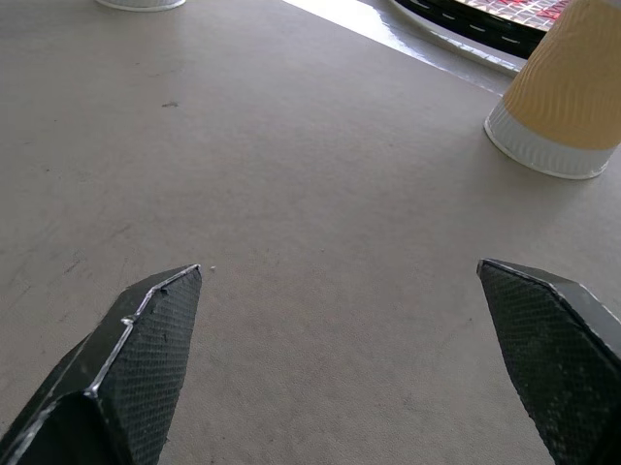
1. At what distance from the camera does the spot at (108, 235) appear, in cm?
about 16.7 cm
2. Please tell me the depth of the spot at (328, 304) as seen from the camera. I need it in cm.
about 15.5 cm
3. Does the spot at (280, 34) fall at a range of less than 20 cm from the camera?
no
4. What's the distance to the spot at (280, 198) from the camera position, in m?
about 0.191 m
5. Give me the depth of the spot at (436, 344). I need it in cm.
about 14.8 cm
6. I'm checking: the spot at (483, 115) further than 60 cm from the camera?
no
